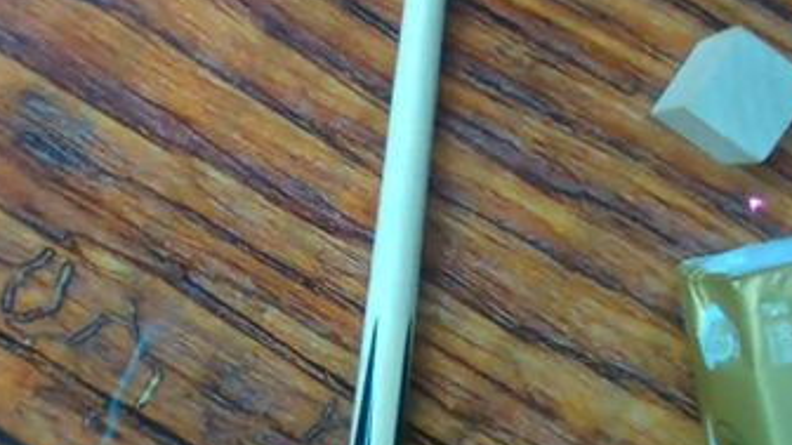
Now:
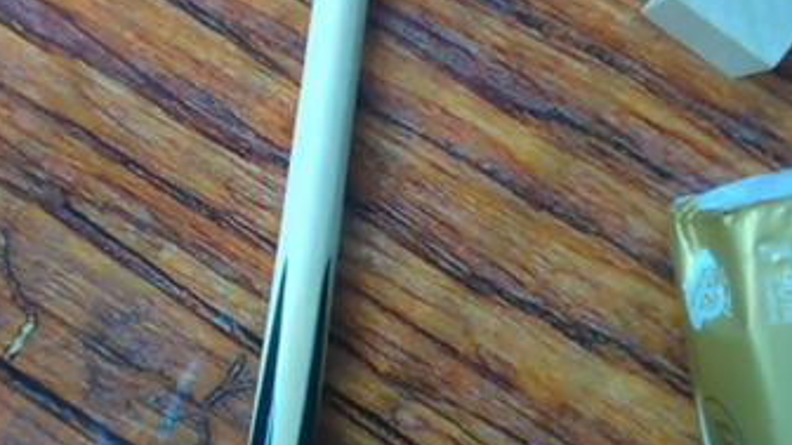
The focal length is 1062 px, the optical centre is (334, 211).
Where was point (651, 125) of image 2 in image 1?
[661, 202]
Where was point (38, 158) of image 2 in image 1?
[161, 239]
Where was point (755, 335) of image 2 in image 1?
[759, 373]
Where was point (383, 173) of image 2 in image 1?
[446, 244]
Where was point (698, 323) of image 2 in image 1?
[712, 363]
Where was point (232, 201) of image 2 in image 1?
[322, 270]
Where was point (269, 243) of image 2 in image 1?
[355, 305]
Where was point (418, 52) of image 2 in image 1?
[473, 146]
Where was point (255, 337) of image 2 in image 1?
[345, 383]
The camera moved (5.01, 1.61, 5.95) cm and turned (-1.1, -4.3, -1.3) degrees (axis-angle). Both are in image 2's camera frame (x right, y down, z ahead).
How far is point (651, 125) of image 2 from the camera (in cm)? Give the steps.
In image 1: (661, 202)
Lens distortion: small
Corrected for the turn = (661, 202) rotated by (1.1, 4.3, 1.3) degrees = (751, 190)
Disparity in x = 751 − 651 = 100 px
Pixels from centre = 751 − 334 = 417 px
Depth = (focal length × move right − pixels from centre × move ahead) / disparity = (1062 × 5.01 − 417 × 5.95) / 100 = (5320.62 − 2481.15) / 100 = 2839.47 / 100 = 28.4 cm
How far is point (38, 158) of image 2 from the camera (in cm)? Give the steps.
In image 1: (161, 239)
Lens distortion: small
Corrected for the turn = (161, 239) rotated by (1.1, 4.3, 1.3) degrees = (242, 215)
Disparity in x = 242 − 38 = 204 px
Pixels from centre = 242 − 334 = -92 px
Depth = (focal length × move right − pixels from centre × move ahead) / disparity = (1062 × 5.01 − (-92) × 5.95) / 204 = (5320.62 − (-547.4)) / 204 = 5868.02 / 204 = 28.8 cm
